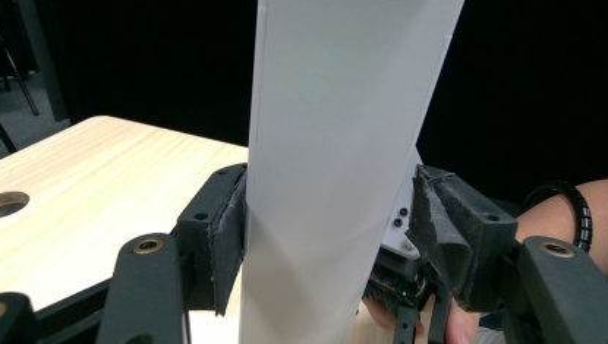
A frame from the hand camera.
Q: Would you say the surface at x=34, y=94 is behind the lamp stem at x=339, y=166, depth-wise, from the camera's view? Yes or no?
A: yes
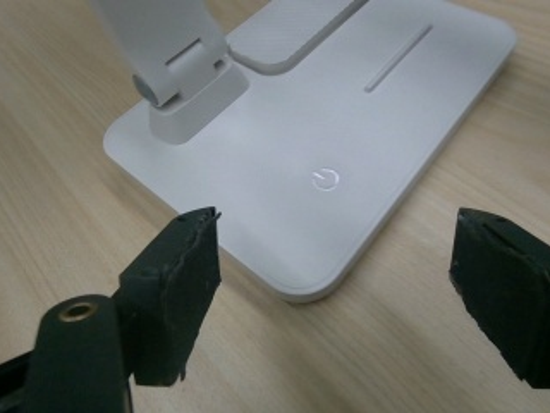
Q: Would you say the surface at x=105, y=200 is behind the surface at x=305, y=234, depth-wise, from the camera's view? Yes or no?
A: yes
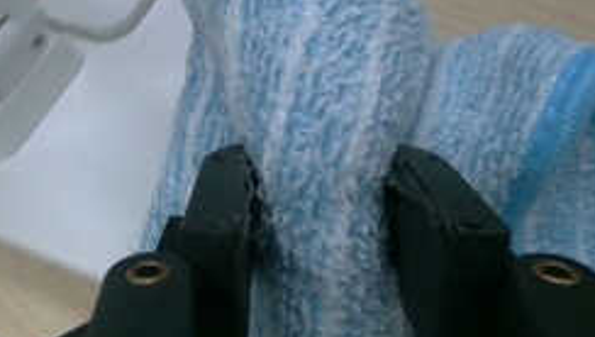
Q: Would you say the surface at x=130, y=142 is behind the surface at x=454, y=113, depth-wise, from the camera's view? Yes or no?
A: yes
